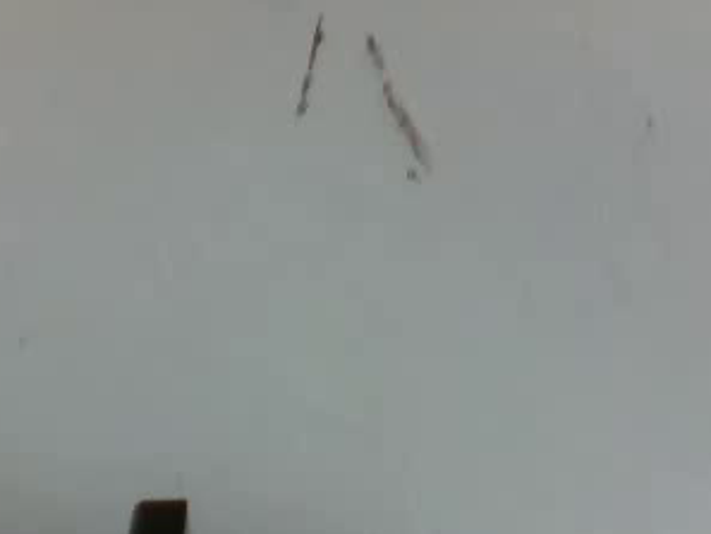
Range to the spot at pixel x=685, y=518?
~36.9 centimetres
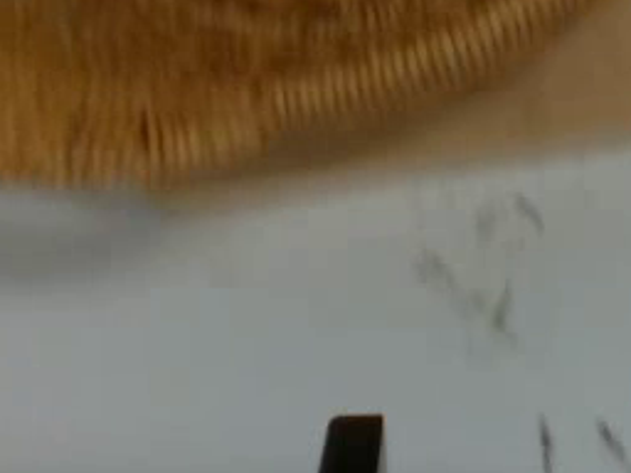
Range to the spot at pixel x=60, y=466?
~41.4 centimetres
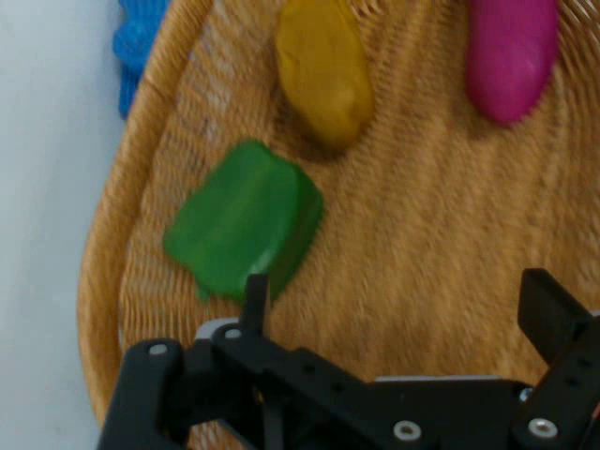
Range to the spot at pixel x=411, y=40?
~34.9 centimetres
